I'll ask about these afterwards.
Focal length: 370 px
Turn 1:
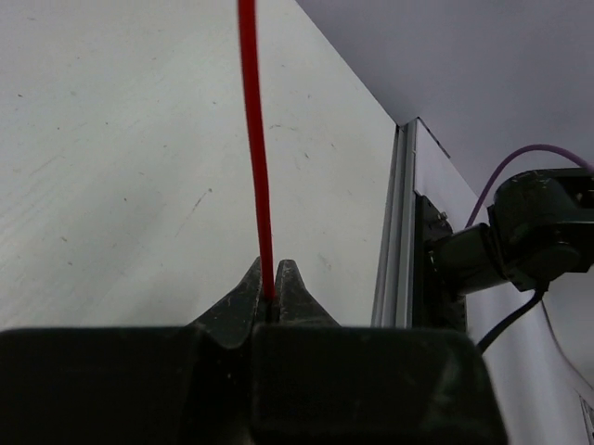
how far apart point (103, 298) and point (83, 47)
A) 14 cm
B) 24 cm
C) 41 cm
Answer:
A
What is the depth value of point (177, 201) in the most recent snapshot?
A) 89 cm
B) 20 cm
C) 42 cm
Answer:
B
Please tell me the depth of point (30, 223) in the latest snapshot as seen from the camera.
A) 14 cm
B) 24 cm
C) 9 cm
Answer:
A
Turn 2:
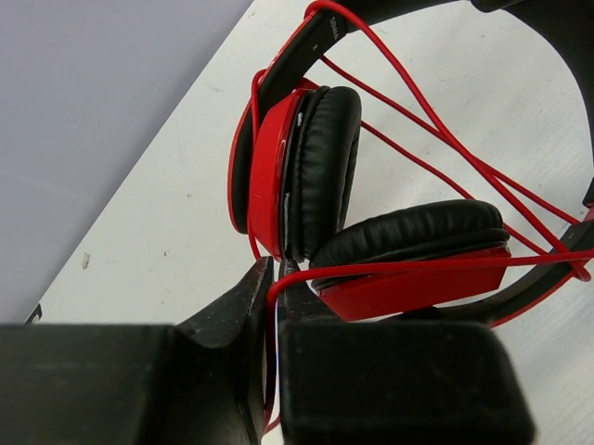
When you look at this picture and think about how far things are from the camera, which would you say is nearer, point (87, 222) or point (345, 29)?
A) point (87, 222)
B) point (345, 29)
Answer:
B
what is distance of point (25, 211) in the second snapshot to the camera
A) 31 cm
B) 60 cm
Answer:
B
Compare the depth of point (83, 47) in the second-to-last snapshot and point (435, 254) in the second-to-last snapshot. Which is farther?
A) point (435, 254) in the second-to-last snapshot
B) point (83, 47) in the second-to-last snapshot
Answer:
A
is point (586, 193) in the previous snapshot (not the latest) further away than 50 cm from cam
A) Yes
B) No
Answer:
B
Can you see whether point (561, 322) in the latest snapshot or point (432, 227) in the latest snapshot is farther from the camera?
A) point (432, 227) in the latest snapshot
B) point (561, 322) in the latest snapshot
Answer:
B
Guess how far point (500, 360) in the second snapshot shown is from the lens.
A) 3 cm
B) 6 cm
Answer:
A
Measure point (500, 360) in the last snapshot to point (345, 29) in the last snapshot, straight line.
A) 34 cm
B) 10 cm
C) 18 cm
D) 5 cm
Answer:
C
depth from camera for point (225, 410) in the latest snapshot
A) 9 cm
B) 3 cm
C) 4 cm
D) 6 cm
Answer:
D
